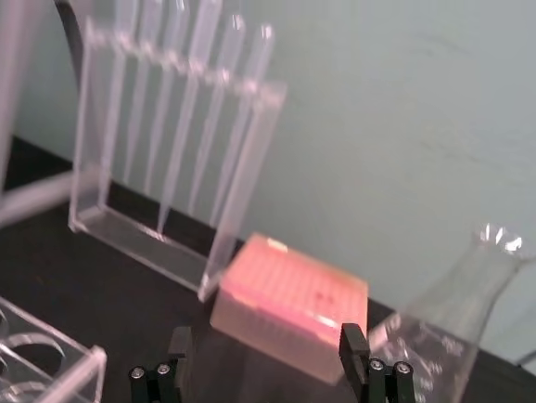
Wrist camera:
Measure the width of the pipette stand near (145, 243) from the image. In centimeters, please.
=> Approx. 15.9 centimeters.
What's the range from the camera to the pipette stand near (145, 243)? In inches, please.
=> Approx. 14.5 inches.
